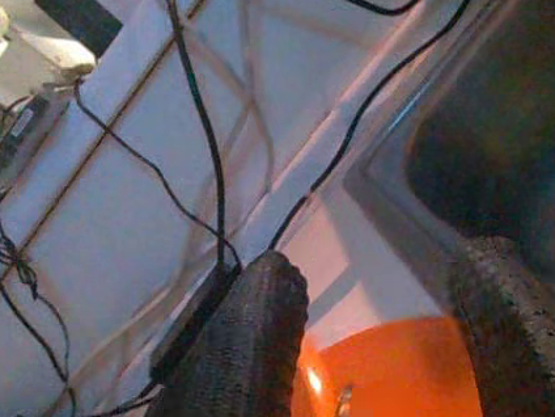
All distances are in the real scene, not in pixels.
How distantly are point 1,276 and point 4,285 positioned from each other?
0.01m

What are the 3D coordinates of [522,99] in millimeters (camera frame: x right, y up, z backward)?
(211, 94, -441)

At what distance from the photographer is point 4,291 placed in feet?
1.79

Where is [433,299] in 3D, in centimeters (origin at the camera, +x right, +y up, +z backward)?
(7.7, -4.5, -25.1)

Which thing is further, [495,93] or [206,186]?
[206,186]

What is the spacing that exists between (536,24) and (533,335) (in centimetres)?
44.2

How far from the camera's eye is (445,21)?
503 millimetres

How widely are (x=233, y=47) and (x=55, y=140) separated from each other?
18.1 cm

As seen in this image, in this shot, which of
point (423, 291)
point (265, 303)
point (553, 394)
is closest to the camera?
point (553, 394)

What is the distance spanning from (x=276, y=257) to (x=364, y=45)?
0.46 metres

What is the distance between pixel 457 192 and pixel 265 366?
1.223ft

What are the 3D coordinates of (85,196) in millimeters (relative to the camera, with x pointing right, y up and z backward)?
(-180, 11, -524)

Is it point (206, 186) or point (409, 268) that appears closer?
point (409, 268)

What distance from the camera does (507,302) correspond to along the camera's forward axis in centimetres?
7.4

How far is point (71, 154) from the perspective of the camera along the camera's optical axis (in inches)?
20.00

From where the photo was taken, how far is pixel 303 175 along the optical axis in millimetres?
544

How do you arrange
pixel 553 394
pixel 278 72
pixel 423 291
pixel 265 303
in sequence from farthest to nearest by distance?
pixel 278 72 → pixel 423 291 → pixel 265 303 → pixel 553 394

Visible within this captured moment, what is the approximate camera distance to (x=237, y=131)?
0.52 metres

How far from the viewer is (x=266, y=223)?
0.55 m

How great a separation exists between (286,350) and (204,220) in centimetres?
46.2

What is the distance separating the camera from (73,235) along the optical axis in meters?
0.54

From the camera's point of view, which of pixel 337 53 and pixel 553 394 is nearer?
pixel 553 394

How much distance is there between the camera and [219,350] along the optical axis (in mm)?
73
